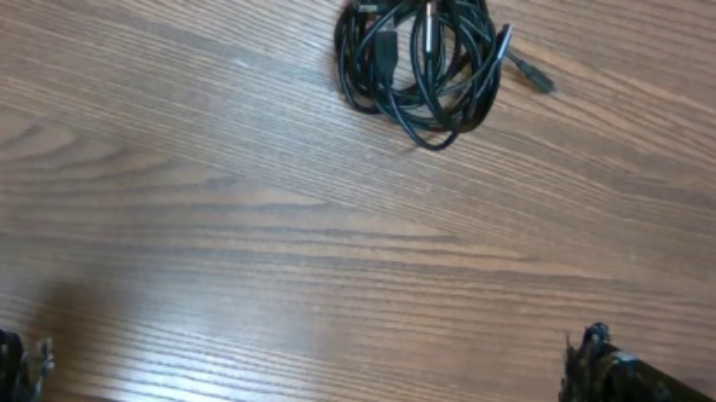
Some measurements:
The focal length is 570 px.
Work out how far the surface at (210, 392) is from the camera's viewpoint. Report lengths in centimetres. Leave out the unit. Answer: 42.8
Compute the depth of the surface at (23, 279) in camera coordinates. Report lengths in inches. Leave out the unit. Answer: 15.0
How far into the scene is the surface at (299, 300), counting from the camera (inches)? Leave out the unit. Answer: 17.1
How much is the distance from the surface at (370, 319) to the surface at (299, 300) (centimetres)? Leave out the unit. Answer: 5.9
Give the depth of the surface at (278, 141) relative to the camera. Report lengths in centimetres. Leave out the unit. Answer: 41.1
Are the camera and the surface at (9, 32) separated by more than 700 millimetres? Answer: No
